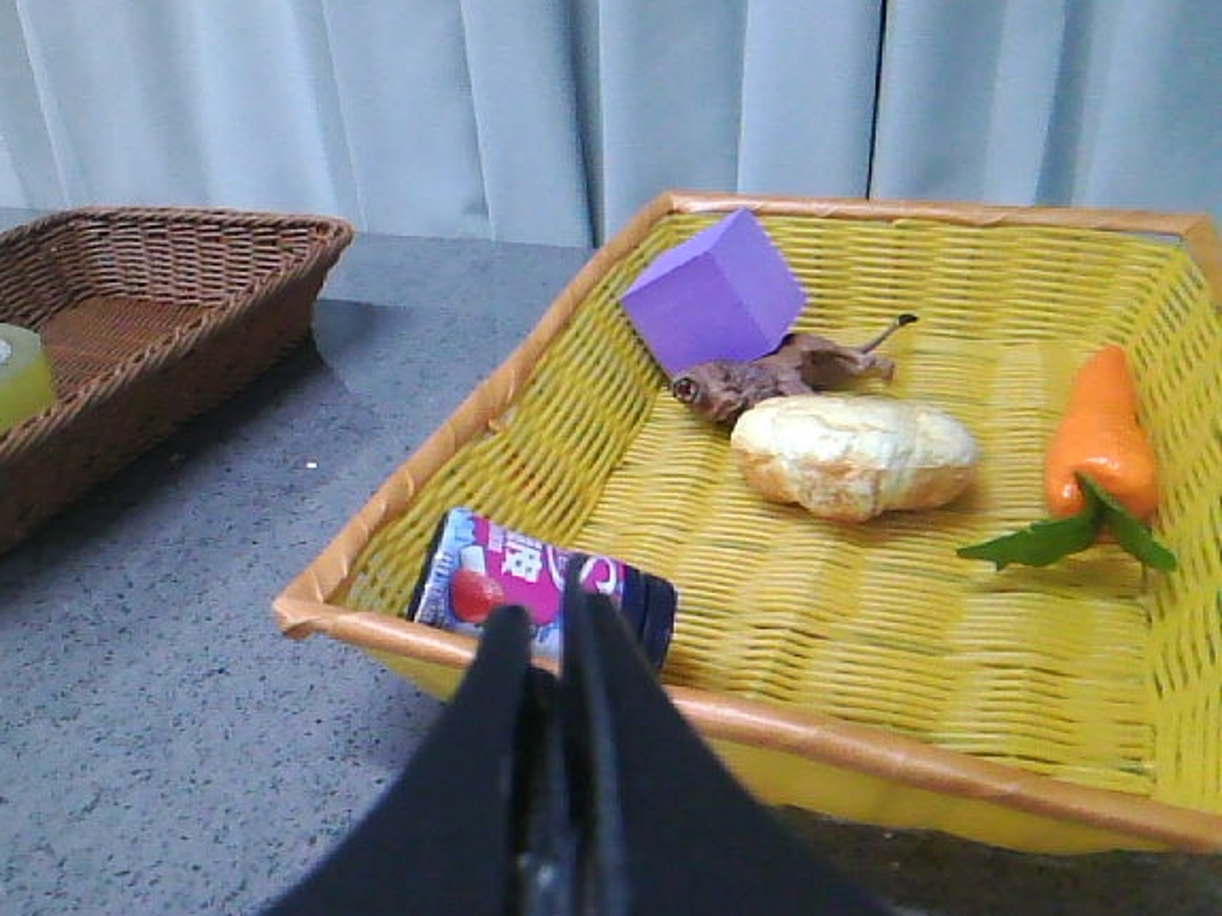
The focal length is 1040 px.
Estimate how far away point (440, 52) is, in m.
0.757
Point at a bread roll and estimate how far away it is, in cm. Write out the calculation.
Location: (846, 455)
Edges: (735, 450), (974, 466)
Size in pixels = √((974 - 735)² + (466 - 450)²) = 240 px
True size ≈ 9.2 cm
Distance from the camera = focal length · true size / size in pixels = 1040 · 9.2 / 240 = 39.9 cm
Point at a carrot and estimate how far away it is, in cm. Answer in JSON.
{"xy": [1101, 440], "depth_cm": 40.5}
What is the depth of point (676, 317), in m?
0.508
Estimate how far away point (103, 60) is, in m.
0.876
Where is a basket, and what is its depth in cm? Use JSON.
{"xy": [874, 679], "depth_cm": 35.3}
